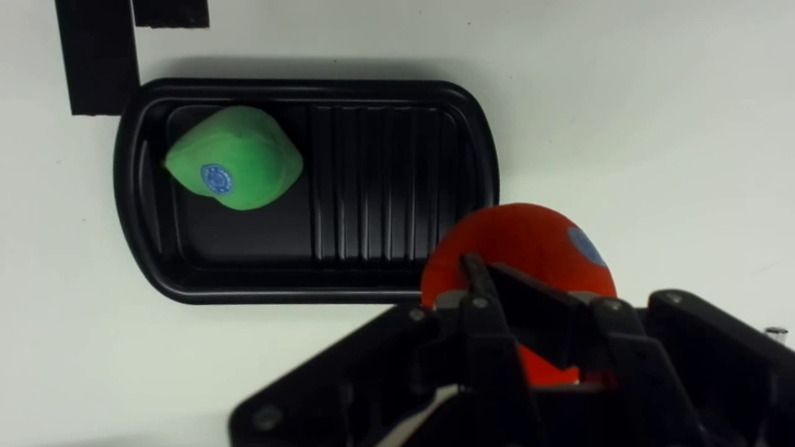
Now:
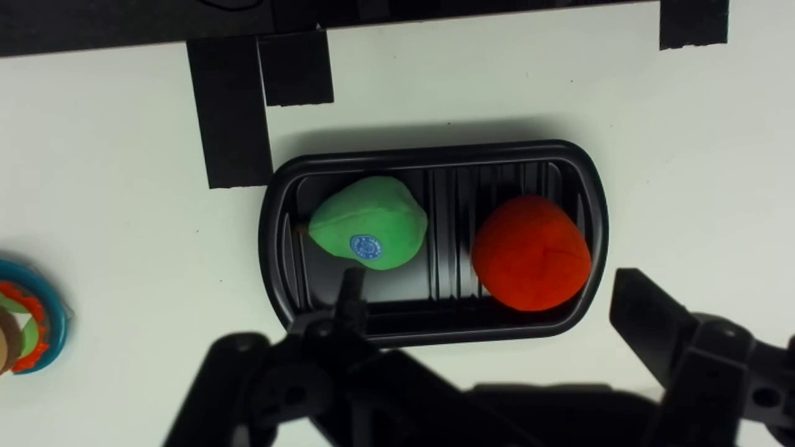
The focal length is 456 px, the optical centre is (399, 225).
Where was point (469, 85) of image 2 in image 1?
[358, 20]
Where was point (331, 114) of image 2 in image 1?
[209, 41]
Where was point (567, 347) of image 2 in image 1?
hidden
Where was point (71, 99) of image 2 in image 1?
out of view
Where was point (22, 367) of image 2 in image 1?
out of view
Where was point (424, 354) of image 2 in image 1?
[307, 317]
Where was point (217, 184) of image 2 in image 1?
[80, 110]
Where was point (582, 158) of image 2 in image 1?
[471, 103]
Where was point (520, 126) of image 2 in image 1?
[414, 70]
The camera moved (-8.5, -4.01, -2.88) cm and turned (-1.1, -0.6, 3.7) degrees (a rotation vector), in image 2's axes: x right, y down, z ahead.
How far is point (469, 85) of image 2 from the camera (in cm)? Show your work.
In image 1: (358, 20)
Lens distortion: small
Corrected for the turn = (358, 20) rotated by (1.1, 0.6, -3.7) degrees = (349, 13)
Parallax in x = 349 - 469 = -120 px
Pixels from centre = 349 - 399 = -50 px
Depth = (focal length · move right - pixels from centre · move ahead) / parallax = (456 · (-8.5) - (-50) · (-2.88)) / (-120) = (-3876 - 144) / (-120) = -4020 / (-120) = 33.5 cm
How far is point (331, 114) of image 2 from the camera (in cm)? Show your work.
In image 1: (209, 41)
Lens distortion: small
Corrected for the turn = (209, 41) rotated by (1.1, 0.6, -3.7) degrees = (201, 44)
Parallax in x = 201 - 331 = -130 px
Pixels from centre = 201 - 399 = -198 px
Depth = (focal length · move right - pixels from centre · move ahead) / parallax = (456 · (-8.5) - (-198) · (-2.88)) / (-130) = (-3876 - 570.24) / (-130) = -4446.24 / (-130) = 34.2 cm
